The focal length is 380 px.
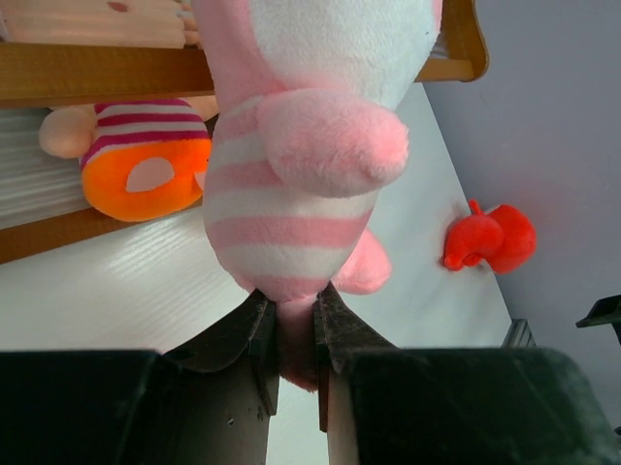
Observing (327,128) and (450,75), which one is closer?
(327,128)

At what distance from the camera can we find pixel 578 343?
78.0 cm

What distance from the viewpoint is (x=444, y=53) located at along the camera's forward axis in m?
0.426

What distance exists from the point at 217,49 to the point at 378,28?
45mm

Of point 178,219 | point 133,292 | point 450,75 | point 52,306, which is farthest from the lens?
point 450,75

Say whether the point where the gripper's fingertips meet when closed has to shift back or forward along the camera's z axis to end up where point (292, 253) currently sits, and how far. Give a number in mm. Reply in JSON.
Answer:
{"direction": "back", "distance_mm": 38}

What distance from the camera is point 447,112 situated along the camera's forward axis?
73.4 centimetres

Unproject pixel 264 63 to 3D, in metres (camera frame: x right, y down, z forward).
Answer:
(-0.013, -0.047, 0.102)

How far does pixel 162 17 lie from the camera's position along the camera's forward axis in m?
0.222

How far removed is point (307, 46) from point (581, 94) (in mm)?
689

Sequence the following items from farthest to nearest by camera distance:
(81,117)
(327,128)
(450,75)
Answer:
(450,75), (81,117), (327,128)

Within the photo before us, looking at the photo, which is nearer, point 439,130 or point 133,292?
point 133,292

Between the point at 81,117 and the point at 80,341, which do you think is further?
the point at 80,341

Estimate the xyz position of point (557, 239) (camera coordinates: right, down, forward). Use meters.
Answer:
(0.465, 0.003, 0.717)

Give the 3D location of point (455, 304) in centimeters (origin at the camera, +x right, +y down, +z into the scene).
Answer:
(23.9, 11.2, 63.6)

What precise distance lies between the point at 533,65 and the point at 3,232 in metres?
0.737

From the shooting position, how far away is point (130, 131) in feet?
0.710

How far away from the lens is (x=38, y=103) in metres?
0.135

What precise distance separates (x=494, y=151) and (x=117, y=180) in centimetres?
68.8

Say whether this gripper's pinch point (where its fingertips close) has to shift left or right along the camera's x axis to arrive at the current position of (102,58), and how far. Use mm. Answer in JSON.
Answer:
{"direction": "left", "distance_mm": 77}

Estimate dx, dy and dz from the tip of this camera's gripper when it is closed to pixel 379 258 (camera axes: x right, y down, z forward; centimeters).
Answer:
(3.5, -0.7, 1.8)

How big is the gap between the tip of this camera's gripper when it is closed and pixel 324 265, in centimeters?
3.5

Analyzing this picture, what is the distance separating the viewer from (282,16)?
3.76 inches

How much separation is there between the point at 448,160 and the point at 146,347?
614mm

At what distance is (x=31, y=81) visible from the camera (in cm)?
13.0

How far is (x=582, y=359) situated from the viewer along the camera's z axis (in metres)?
0.790

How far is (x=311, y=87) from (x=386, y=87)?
0.073 ft
